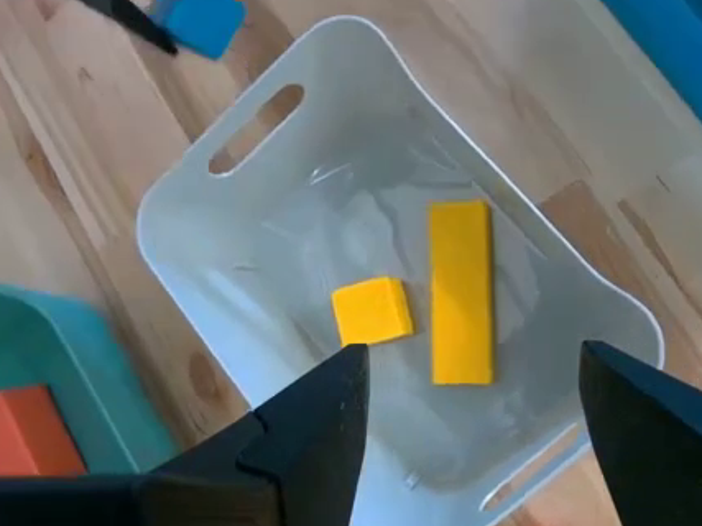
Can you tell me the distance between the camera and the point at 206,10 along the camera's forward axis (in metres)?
0.27

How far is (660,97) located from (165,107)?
0.29 m

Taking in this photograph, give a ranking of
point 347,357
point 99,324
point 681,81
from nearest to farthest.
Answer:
point 347,357 < point 681,81 < point 99,324

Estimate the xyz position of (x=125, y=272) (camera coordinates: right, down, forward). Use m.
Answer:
(-0.135, 0.006, 0.346)

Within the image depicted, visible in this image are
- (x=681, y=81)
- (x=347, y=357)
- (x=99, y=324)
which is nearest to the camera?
(x=347, y=357)

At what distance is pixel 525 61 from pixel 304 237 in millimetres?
154

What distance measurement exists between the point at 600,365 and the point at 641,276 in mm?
190

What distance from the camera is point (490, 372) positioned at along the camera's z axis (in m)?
0.26

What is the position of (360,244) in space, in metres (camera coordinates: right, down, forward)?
(0.007, -0.010, 0.295)

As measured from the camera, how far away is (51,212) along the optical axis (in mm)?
369

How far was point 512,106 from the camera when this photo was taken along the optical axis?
278mm

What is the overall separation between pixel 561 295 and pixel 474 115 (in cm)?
10.7

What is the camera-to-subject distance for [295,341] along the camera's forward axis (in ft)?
0.96

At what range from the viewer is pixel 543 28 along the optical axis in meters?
0.28

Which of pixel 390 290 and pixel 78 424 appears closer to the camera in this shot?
pixel 390 290

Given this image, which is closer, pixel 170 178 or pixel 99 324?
pixel 170 178

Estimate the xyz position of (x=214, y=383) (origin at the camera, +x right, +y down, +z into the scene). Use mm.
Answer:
(-77, 70, 319)

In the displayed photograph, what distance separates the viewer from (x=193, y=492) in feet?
0.15

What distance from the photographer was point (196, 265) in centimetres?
26.7

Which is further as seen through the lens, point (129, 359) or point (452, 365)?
point (129, 359)

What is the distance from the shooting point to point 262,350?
0.26 meters

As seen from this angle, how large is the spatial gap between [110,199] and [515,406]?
0.897ft

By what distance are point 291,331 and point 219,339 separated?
6.6cm
